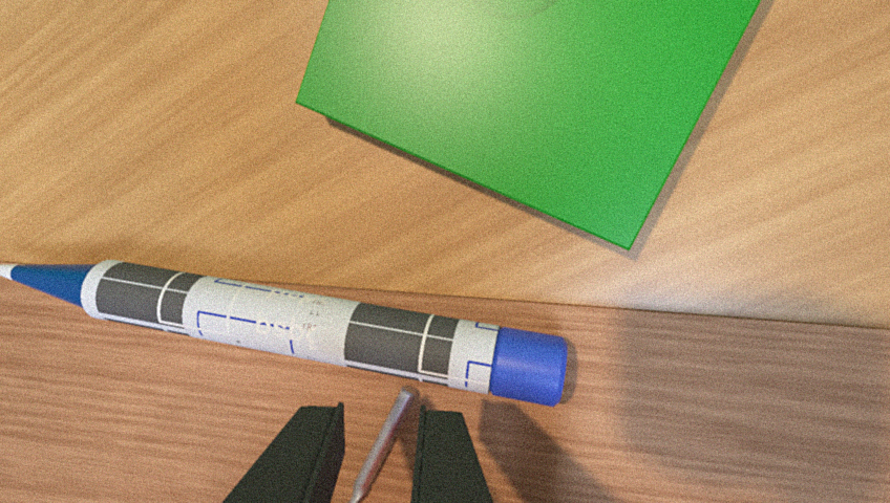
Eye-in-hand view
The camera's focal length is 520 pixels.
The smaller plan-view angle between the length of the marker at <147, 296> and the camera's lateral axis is 7 degrees.
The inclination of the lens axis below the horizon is 75 degrees.
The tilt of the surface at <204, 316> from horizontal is 4 degrees.
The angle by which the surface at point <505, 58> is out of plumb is 90 degrees.
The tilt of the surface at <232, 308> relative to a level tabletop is 28 degrees.
